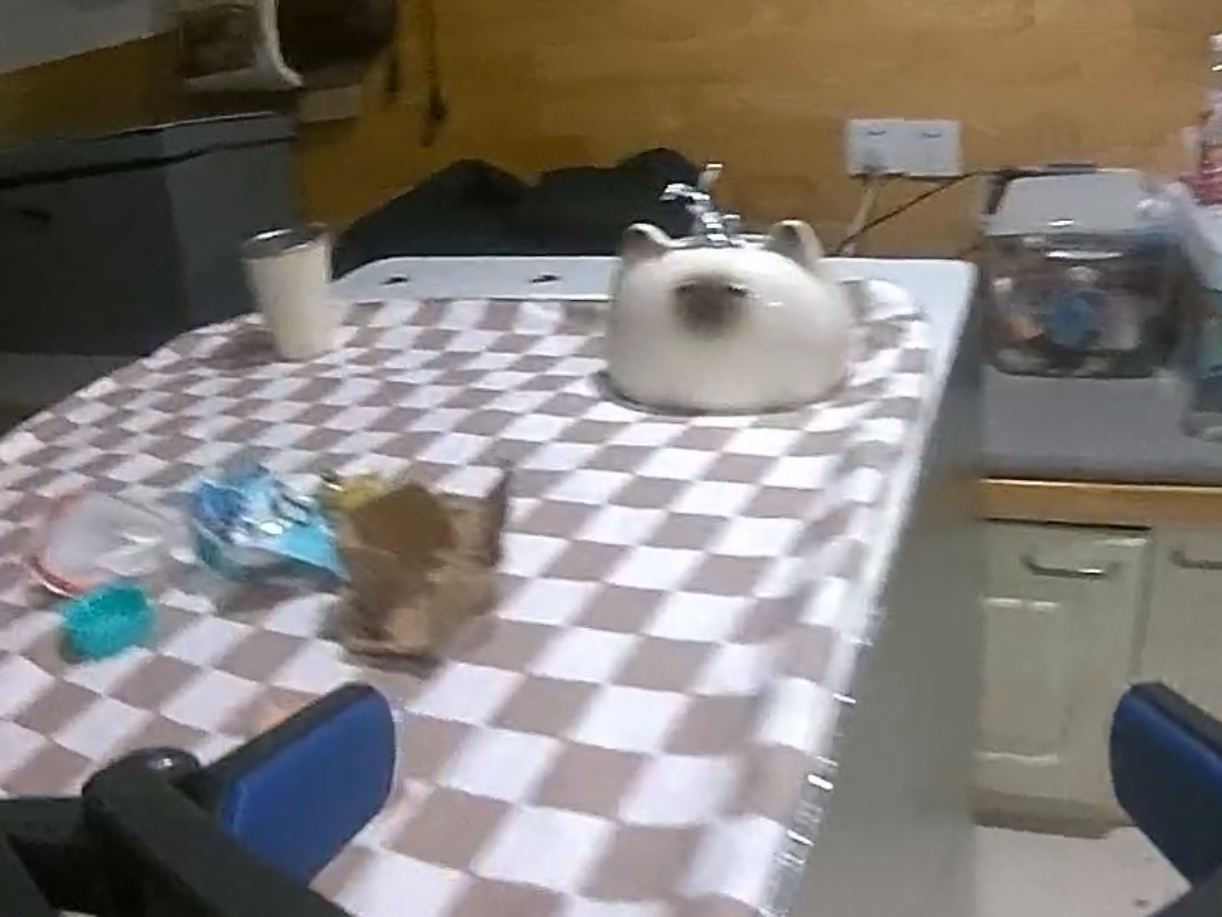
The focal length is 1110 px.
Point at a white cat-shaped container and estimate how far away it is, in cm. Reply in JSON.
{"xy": [732, 334], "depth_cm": 73.8}
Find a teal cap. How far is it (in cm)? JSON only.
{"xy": [109, 621], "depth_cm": 50.1}
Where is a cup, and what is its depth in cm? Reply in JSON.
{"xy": [292, 290], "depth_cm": 90.4}
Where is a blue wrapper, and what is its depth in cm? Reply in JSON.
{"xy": [263, 528], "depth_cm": 53.5}
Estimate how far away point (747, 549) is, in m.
0.575
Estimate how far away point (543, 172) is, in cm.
172.4
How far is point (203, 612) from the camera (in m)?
0.529
